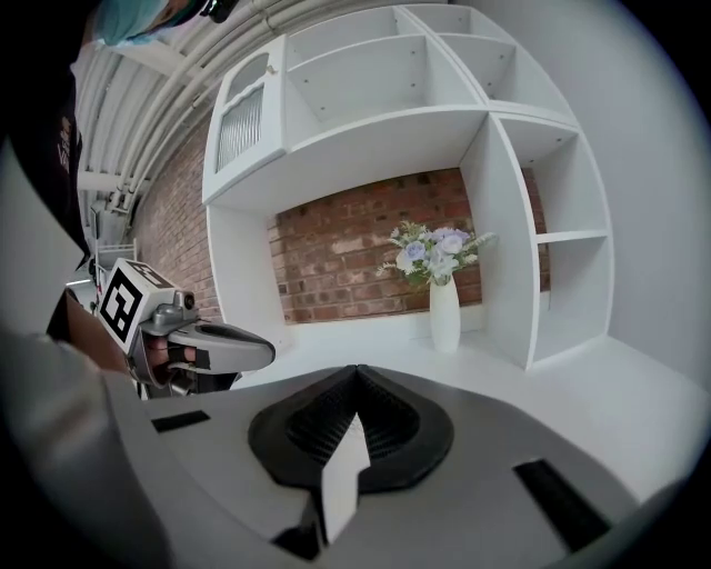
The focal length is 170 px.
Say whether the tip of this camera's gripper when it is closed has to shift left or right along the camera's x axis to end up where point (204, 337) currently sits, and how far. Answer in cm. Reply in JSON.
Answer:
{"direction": "left", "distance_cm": 13.6}

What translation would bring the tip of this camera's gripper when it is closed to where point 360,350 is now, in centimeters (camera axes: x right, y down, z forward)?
(1.6, 15.2, 39.7)

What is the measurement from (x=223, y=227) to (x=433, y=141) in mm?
604

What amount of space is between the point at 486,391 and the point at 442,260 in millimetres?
264

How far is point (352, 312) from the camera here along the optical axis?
0.635m

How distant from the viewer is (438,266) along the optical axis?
1.040 feet

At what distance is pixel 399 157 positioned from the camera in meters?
0.360

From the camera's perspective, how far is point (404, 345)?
0.483 metres

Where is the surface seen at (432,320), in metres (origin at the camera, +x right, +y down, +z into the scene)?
(0.192, 0.092, 0.404)

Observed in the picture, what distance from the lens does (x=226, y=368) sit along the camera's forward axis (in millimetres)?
124

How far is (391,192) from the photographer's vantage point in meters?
0.538

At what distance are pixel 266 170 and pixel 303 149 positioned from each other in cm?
10.7

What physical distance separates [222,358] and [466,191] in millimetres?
721

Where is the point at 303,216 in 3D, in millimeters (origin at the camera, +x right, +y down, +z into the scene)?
(-215, -275, 626)

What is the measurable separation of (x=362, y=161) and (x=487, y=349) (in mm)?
566

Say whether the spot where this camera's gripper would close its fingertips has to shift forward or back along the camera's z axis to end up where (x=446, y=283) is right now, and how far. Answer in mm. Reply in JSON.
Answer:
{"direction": "forward", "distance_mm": 263}

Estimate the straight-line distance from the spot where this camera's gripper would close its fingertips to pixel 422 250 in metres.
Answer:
0.275

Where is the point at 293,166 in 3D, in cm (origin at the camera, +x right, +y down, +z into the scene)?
(-14.8, -27.5, 32.8)

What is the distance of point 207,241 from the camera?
31.76 inches

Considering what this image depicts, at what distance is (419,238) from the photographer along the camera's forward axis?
359 millimetres

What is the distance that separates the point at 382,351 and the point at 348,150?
52.5cm

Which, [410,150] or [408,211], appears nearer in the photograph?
[410,150]

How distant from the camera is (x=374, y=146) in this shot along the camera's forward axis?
30.8 cm

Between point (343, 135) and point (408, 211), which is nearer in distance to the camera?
point (343, 135)

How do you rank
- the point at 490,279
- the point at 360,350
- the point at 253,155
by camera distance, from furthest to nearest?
the point at 360,350
the point at 490,279
the point at 253,155

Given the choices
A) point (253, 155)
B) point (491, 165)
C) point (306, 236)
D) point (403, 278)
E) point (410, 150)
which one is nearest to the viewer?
point (491, 165)
